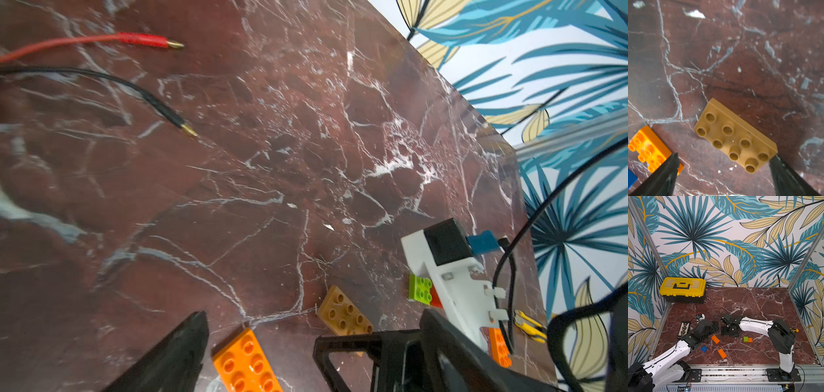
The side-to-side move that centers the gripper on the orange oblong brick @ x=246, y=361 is 0.05 metres to the left.
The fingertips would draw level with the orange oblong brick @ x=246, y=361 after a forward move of 0.03 metres.
